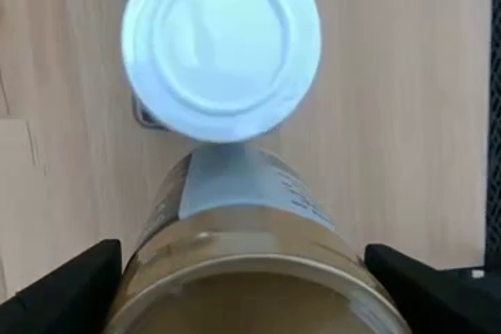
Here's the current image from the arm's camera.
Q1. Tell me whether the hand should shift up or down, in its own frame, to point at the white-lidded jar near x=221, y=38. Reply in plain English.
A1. Move the gripper up.

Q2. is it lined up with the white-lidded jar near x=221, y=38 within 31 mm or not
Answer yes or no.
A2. No.

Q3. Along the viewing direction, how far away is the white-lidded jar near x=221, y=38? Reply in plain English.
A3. 101 mm.

